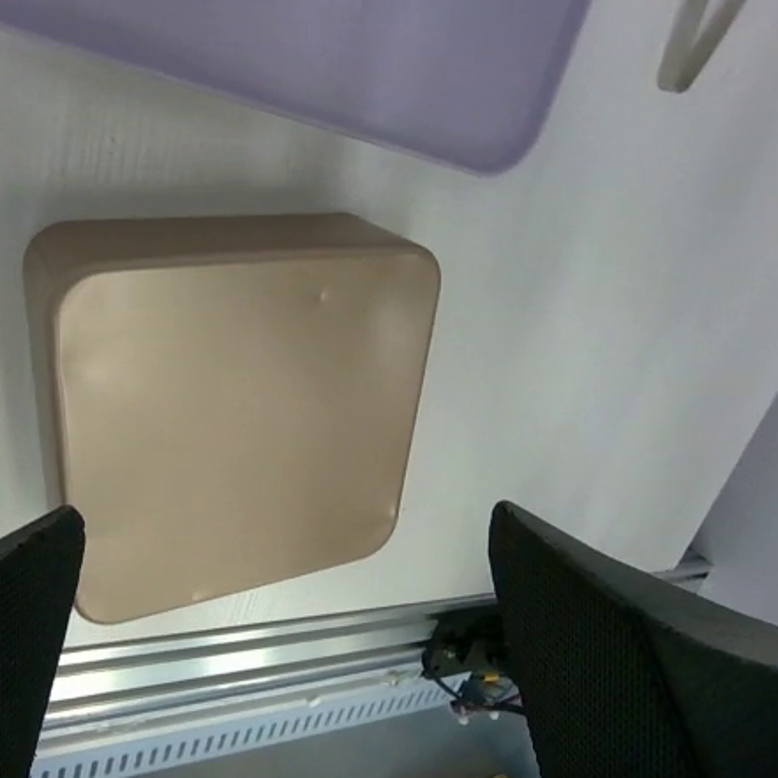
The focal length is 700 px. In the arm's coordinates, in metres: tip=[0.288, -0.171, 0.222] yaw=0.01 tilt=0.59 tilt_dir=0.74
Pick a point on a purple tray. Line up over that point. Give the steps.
Purple tray: at (447, 80)
Where the gripper would land: (109, 306)
Gap right in the image ≈ 0.200 m
Gap up in the image ≈ 0.072 m
Image right, in the arm's axes = (cos(yaw), sin(yaw)) = (cos(0.01), sin(0.01)) = (1.000, 0.010)
Image up, in the arm's axes = (-sin(yaw), cos(yaw)) = (-0.010, 1.000)
Move = gap right × image right + gap up × image up = 0.200 × (1.000, 0.010) + 0.072 × (-0.010, 1.000) = (0.199, 0.074) m
Target = tip + move = (0.288, -0.171) + (0.199, 0.074) = (0.487, -0.097) m
Length of the move = √(0.199² + 0.074²) = 0.212 m
Already lined up (within 0.02 m)? 0.212 ≥ 0.02, so no
